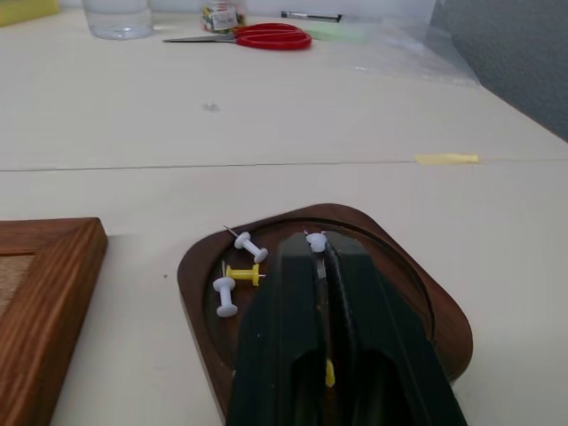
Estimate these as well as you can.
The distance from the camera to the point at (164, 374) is 4.5 inches.
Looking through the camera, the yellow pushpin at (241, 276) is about 5.3 inches away.
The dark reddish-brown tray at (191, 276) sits 5.3 inches from the camera.
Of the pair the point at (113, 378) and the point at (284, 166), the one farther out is the point at (284, 166).
